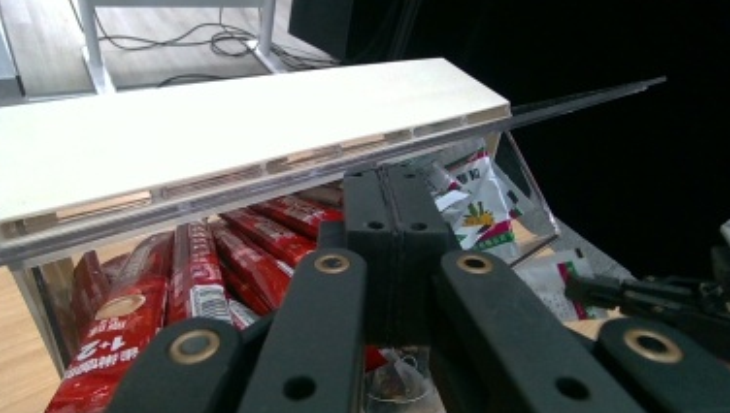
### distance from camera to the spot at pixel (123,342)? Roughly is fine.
0.12 m

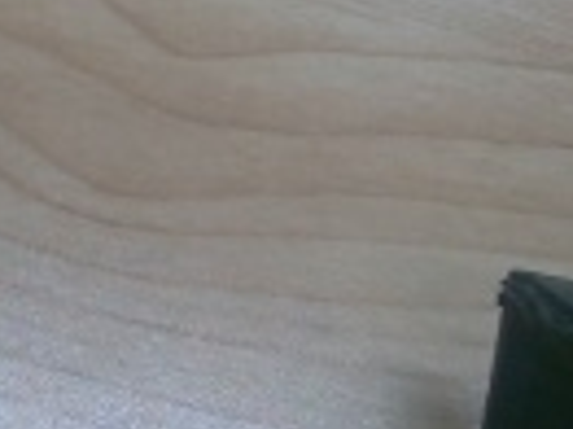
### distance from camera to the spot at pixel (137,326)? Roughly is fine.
0.11 m

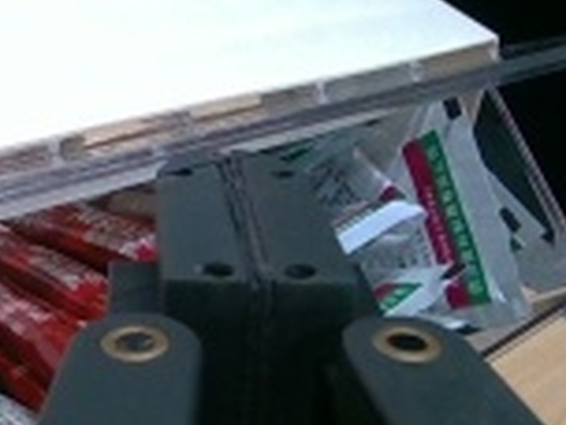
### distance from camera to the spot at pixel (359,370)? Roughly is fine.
0.07 m

